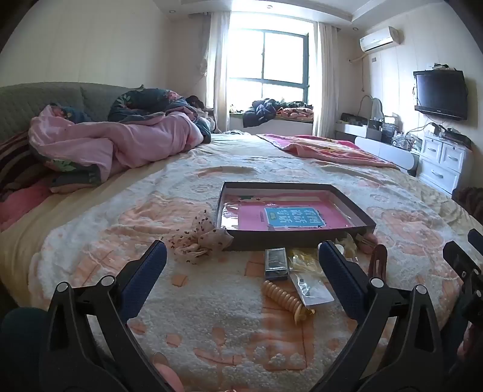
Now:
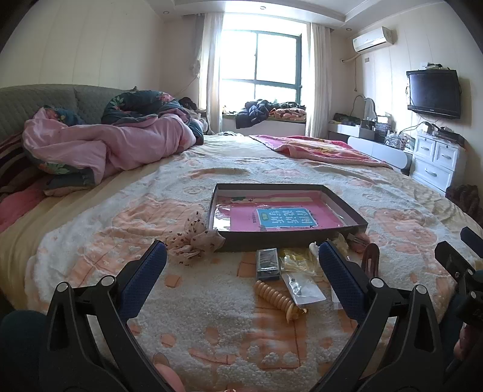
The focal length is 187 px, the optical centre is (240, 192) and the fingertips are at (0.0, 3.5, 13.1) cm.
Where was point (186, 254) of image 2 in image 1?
[193, 253]
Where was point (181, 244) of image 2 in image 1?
[189, 242]
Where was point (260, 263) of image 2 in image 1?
[268, 262]
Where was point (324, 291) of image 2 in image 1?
[331, 292]
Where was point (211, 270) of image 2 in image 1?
[219, 269]
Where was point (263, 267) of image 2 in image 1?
[272, 267]
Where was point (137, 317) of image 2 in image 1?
[142, 317]
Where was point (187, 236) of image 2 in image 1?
[194, 234]
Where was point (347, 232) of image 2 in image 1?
[355, 233]
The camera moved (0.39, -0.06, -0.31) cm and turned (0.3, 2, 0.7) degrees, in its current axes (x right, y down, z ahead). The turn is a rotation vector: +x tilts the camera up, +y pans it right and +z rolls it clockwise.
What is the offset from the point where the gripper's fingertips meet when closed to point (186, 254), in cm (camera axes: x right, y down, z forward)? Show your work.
Match in image 1: (193, 253)
Lens distortion: small
Corrected for the turn = (193, 253) rotated by (-0.3, -2, -0.7) degrees = (187, 255)
Parallax in x = 187 - 186 = 1 px, too small to triangulate
Depth ~ 23.3 cm
Right of the camera ~ -7.4 cm
Down from the camera ~ 8.4 cm
From the fingertips = (right, down, depth) - fingertips = (-7.4, 8.4, 23.3) - (0.0, 3.5, 13.1) = (-7.4, 4.9, 10.2) cm
If I closed now, would that point be between the fingertips? no
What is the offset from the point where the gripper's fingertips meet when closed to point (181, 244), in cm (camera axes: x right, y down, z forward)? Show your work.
Match in image 1: (189, 242)
Lens distortion: small
Corrected for the turn = (189, 242) rotated by (-0.3, -2, -0.7) degrees = (182, 244)
Parallax in x = 182 - 181 = 1 px, too small to triangulate
Depth ~ 26.8 cm
Right of the camera ~ -9.1 cm
Down from the camera ~ 8.0 cm
From the fingertips = (right, down, depth) - fingertips = (-9.1, 8.0, 26.8) - (0.0, 3.5, 13.1) = (-9.1, 4.5, 13.7) cm
If I closed now, would that point be between the fingertips? no
